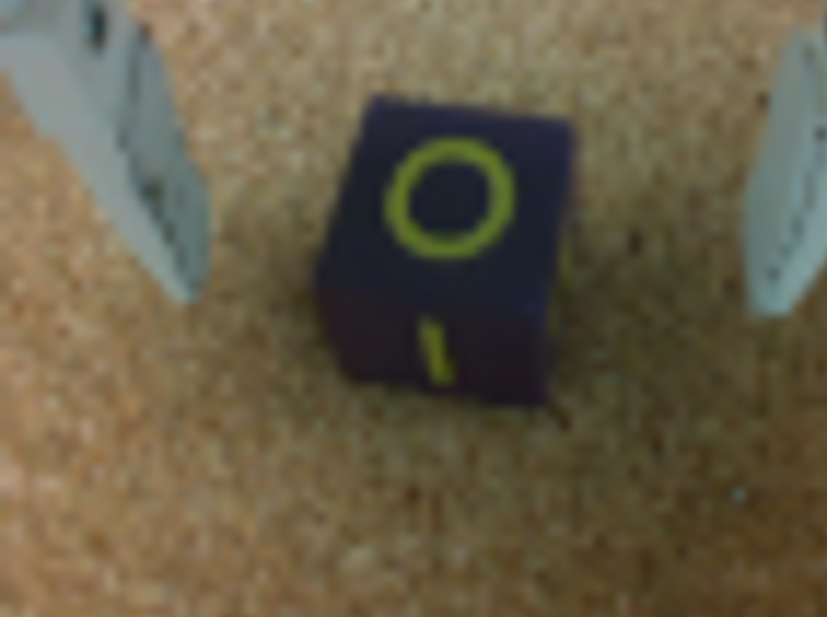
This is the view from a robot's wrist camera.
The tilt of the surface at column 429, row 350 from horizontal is 90 deg.
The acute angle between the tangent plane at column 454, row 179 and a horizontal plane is 2 deg.
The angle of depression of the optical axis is 60 deg.
